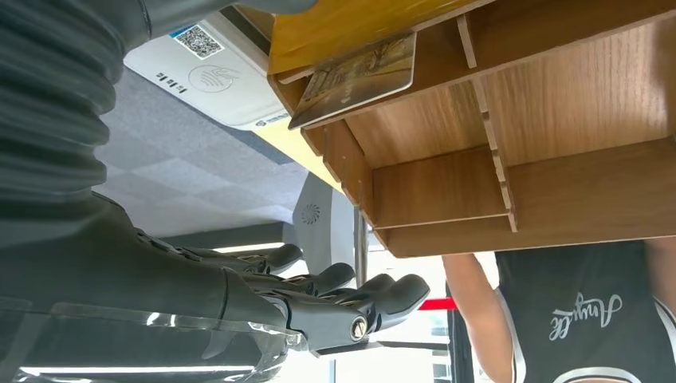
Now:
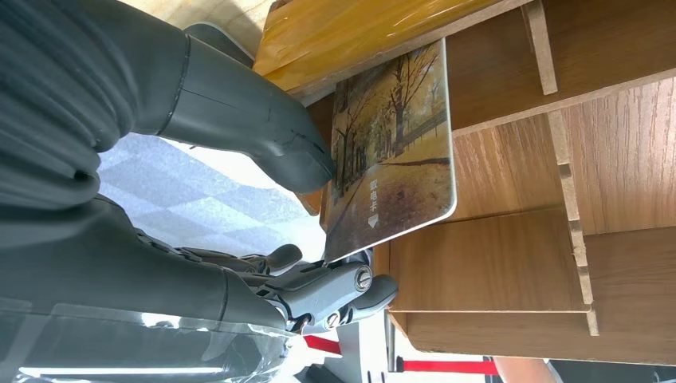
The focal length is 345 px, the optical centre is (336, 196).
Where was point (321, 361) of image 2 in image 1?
hidden
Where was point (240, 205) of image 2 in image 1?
[208, 165]
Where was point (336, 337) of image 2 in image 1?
hidden
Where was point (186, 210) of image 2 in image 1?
[152, 172]
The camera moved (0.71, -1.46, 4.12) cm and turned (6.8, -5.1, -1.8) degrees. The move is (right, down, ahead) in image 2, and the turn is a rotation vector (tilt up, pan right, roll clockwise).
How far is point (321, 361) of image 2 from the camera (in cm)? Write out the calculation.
In image 1: hidden, so can't triangulate
Depth by eye ≈ 124.5 cm
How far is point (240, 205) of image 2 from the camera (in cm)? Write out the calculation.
In image 1: (208, 165)
Lens distortion: small
Corrected for the turn = (208, 165) rotated by (-6.8, 5.1, 1.8) degrees = (243, 203)
Shift in x = 243 − 240 = 3 px, too small to triangulate
Depth by eye ≈ 232.4 cm
